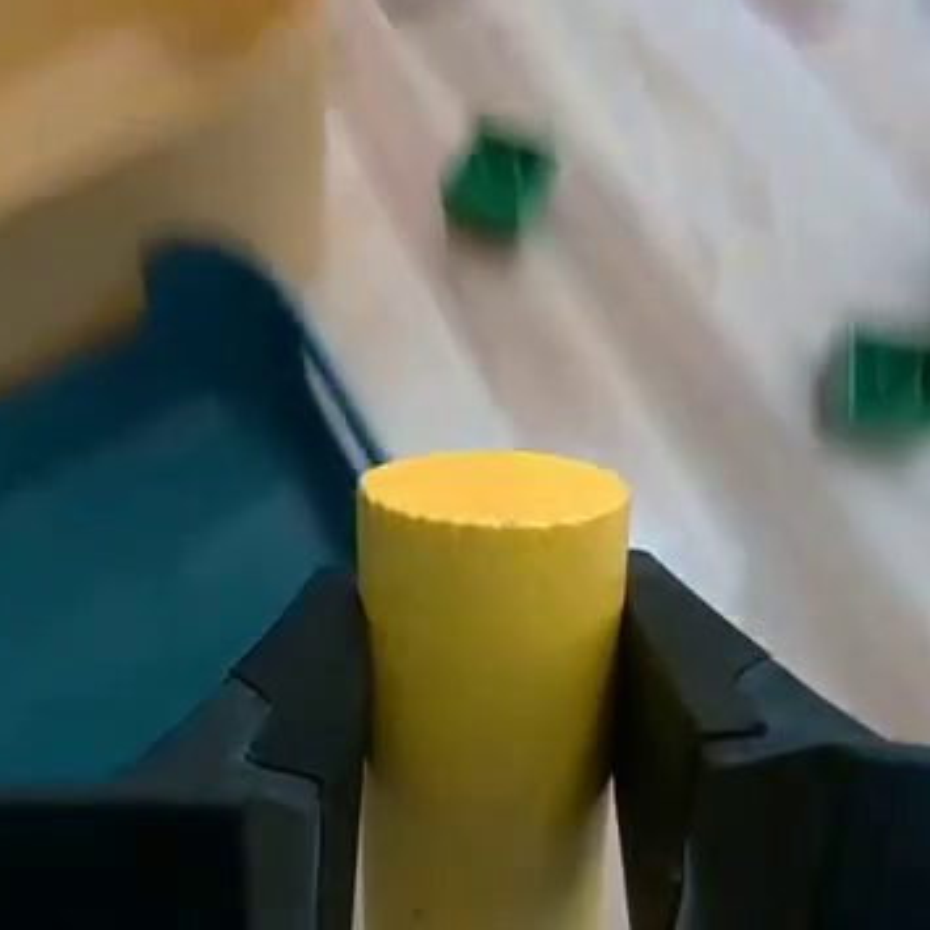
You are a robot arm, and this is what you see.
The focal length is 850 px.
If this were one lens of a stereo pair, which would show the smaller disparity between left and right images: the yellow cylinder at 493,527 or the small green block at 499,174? The small green block
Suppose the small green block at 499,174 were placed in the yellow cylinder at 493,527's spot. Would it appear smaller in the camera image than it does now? No
